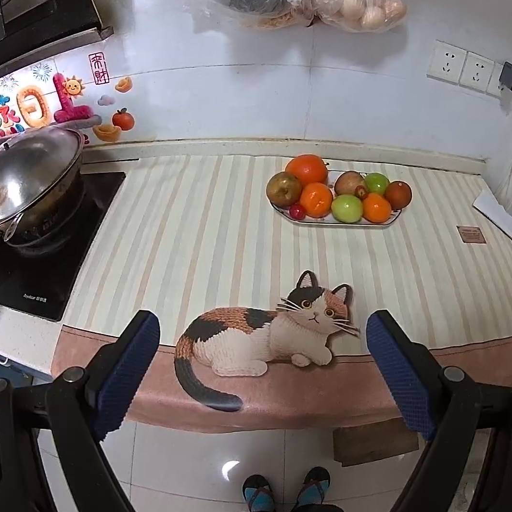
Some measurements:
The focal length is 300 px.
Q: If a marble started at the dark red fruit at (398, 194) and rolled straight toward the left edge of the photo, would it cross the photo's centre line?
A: yes
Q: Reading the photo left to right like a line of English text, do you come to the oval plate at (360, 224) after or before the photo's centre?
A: after
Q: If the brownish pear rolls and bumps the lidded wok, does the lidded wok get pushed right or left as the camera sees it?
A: left
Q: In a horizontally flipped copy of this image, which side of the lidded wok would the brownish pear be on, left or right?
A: left
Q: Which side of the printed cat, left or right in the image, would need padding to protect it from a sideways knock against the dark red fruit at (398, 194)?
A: right
